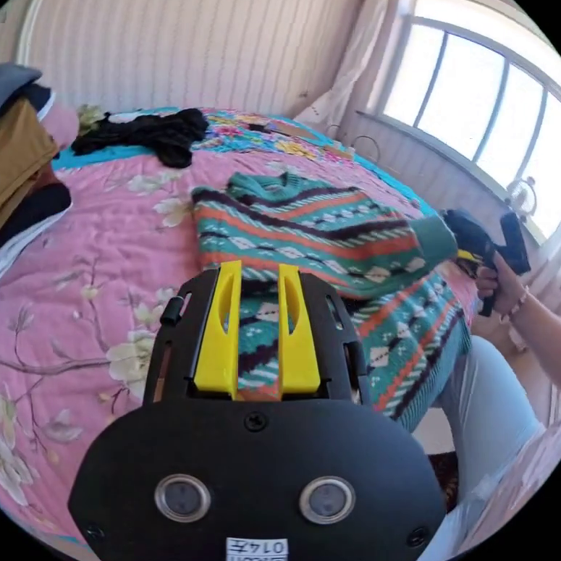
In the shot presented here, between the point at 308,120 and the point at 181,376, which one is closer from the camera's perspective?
the point at 181,376

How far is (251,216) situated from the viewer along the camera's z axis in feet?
1.189

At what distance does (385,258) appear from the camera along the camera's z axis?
32.7cm

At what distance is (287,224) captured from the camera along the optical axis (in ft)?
1.254

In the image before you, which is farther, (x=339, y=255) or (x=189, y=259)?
(x=339, y=255)

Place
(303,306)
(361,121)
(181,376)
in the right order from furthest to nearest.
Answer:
(361,121)
(303,306)
(181,376)

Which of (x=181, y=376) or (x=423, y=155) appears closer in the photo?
(x=181, y=376)

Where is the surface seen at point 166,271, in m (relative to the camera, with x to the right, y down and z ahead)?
(-0.158, -0.011, 0.257)

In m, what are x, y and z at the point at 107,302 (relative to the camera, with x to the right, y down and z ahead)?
(-0.212, 0.032, 0.195)

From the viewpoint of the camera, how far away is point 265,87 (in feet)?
4.153

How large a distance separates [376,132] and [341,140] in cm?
40.1

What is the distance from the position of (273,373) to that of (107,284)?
237 mm

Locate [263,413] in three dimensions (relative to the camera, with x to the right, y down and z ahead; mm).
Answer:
(-4, 38, 51)

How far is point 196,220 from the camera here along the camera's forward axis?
31.7 centimetres

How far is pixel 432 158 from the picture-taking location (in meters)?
1.175

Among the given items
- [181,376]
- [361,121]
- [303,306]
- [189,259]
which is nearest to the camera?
[181,376]

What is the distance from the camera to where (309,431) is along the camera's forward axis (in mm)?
47

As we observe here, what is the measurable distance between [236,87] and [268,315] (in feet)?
6.210

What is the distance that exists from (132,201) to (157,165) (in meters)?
0.193

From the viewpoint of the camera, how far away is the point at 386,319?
306 millimetres

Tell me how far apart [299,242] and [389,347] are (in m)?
0.226

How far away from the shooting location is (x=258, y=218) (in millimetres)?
369

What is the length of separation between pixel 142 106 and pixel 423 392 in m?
2.033
